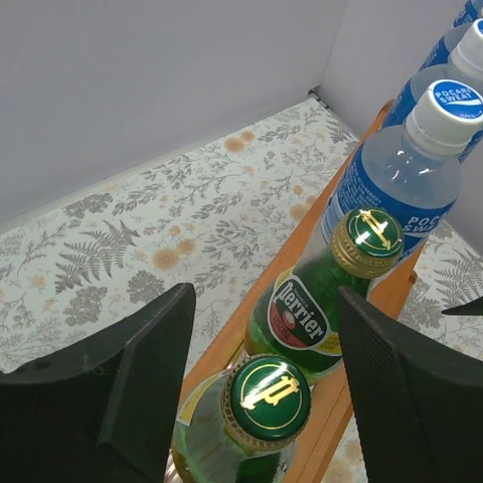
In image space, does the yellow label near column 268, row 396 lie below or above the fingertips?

below

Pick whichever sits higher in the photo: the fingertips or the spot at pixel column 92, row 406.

the fingertips

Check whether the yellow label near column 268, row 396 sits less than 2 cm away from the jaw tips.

no

